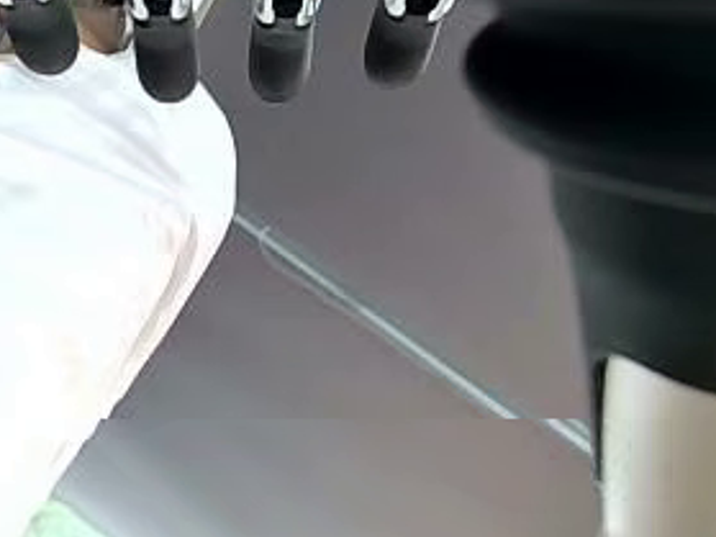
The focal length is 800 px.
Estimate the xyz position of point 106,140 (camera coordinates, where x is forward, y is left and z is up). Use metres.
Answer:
(0.697, 0.225, 0.114)

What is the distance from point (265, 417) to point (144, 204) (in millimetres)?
1244

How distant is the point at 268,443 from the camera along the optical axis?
1875 mm

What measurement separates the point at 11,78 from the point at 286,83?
60.6cm

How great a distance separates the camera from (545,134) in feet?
0.251

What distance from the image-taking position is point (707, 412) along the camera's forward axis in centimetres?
8.8

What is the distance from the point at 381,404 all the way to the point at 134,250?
1226 millimetres

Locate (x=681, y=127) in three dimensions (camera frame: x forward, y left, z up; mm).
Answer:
(68, -26, 11)

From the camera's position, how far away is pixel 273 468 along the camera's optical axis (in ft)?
6.197

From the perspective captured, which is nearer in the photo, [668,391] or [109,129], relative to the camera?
[668,391]

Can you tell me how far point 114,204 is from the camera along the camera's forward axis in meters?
0.645

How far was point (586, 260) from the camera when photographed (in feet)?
0.284

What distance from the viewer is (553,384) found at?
168.8 centimetres

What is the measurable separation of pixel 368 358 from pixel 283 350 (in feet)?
0.634

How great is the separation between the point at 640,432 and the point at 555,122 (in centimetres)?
4.1

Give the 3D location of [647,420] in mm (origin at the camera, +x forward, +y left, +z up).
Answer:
(94, -32, -17)

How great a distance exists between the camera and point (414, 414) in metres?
1.797

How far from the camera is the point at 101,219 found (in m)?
0.619

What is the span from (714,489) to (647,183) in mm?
41
